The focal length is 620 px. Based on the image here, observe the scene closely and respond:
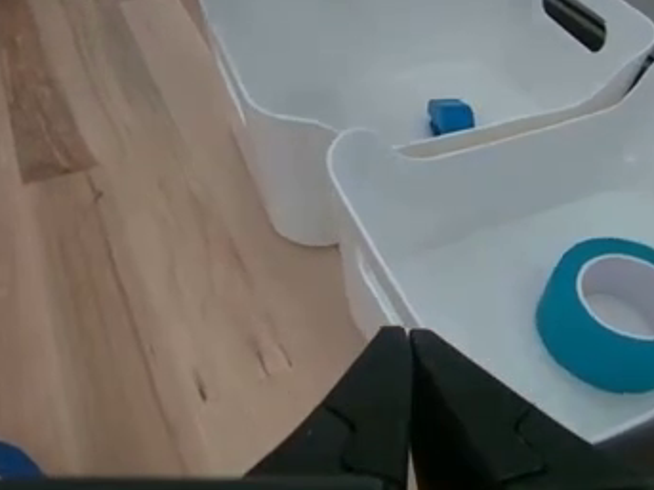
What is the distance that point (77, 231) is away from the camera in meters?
0.31

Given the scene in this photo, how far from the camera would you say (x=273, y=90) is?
0.39m

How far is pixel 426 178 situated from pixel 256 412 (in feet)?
0.39

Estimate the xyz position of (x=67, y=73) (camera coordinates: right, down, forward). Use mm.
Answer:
(-168, -111, 410)

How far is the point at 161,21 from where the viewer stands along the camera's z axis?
1.490ft

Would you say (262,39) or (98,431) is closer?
(98,431)

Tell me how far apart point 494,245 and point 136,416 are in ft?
0.57

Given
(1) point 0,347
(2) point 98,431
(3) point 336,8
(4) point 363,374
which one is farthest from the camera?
(3) point 336,8

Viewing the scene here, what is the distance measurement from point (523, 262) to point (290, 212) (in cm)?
11.0

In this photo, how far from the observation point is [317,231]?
295 mm

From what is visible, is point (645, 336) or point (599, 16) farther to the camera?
point (599, 16)

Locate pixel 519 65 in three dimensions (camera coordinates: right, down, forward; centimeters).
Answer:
(11.5, -10.7, 36.7)

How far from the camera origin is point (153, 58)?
1.378ft

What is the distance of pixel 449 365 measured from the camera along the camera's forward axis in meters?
0.09

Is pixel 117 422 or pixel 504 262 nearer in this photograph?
pixel 117 422

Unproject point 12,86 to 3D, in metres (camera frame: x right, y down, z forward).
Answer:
(-0.198, -0.100, 0.400)

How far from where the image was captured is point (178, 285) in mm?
289

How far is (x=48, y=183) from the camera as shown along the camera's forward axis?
0.34 meters

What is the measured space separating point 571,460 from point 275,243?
0.827 feet

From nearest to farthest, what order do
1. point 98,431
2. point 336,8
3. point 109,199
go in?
point 98,431, point 109,199, point 336,8

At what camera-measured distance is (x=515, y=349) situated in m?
0.26

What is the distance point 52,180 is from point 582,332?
0.901ft

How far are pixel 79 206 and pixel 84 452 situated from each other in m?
0.14
